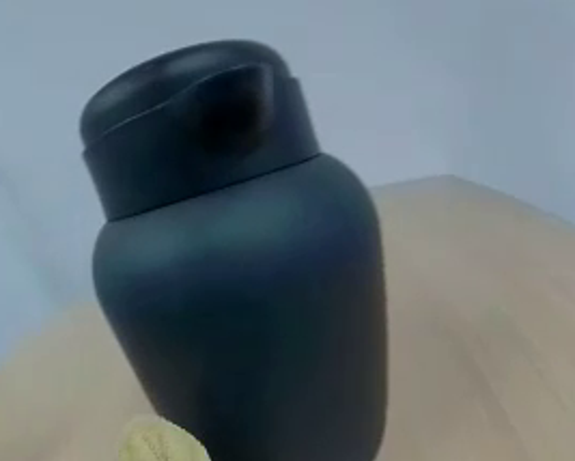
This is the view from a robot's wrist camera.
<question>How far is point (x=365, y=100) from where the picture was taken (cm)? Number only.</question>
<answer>103.7</answer>
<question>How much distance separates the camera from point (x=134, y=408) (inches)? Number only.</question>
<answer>12.0</answer>
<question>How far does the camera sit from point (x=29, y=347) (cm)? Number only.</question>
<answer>48.7</answer>
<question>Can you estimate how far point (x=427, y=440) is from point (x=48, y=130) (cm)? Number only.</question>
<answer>137.1</answer>
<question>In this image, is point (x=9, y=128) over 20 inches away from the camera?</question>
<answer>yes</answer>
